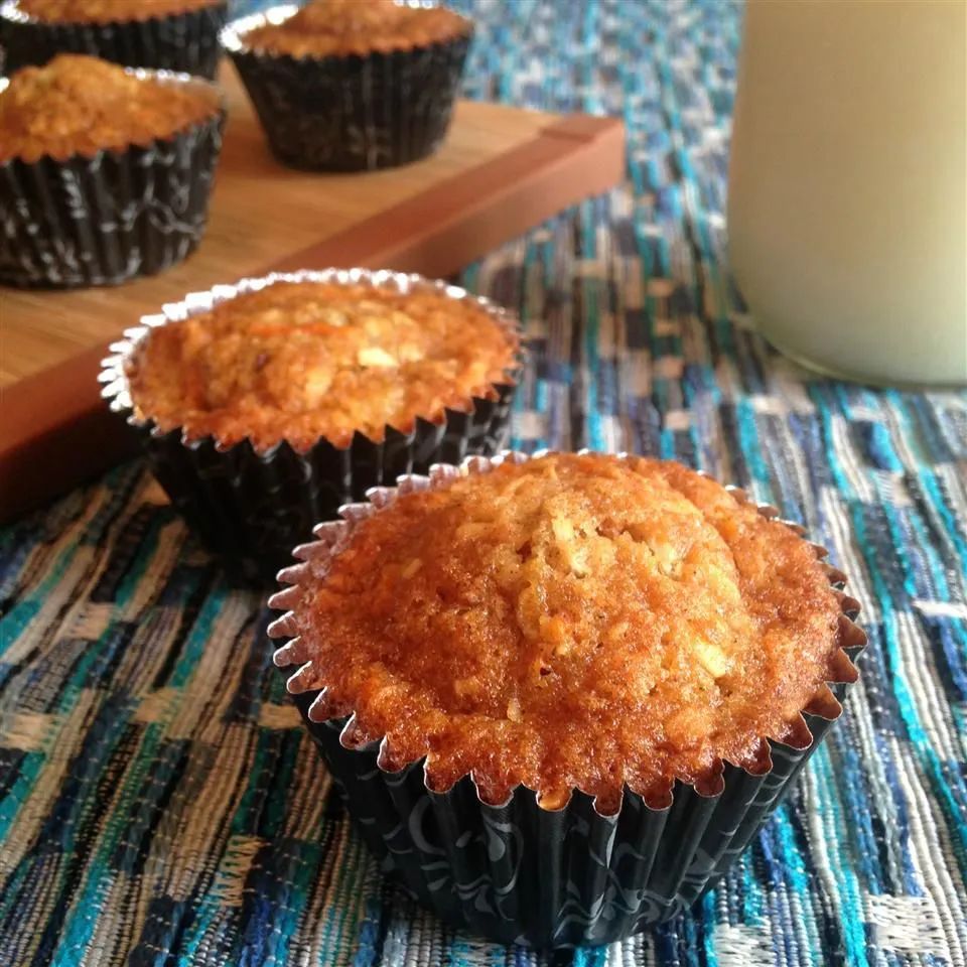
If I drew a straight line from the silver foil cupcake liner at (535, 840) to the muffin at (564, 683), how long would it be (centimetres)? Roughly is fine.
2 cm
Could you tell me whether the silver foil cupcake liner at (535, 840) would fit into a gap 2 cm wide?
no
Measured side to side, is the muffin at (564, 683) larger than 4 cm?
yes
